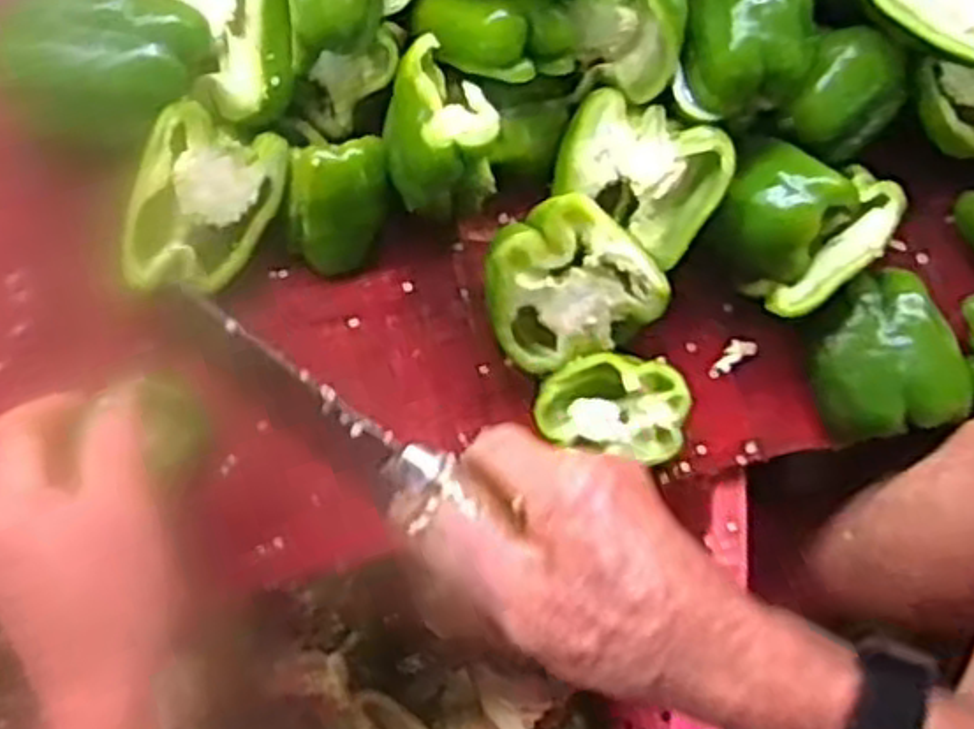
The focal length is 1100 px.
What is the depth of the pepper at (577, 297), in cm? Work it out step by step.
Opposite edges: (495, 340), (640, 244)
Physical size: about 8.6 cm
Size in pixels = sqrt((640 - 495)^2 + (340 - 244)^2) = 174 px
Depth = focal length * physical size / size in pixels = 1100 * 8.6 / 174 = 54.4 cm
